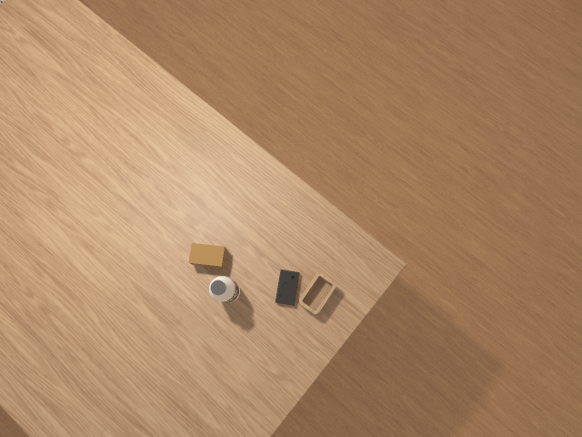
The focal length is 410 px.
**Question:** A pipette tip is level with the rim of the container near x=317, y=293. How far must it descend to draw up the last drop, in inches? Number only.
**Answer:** 1.3

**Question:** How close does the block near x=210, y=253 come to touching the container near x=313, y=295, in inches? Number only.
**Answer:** 7.5

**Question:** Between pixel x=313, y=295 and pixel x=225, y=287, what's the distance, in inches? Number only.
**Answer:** 8.9

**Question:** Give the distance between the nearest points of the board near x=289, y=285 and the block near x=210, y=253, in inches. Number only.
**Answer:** 5.2

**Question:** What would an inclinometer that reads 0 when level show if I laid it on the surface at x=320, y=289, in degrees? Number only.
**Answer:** 1

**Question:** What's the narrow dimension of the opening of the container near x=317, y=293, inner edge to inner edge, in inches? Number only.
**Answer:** 1.5

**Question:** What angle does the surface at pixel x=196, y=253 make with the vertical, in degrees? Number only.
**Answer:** 90

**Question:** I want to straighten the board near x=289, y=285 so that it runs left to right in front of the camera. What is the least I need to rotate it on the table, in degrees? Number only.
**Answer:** 81

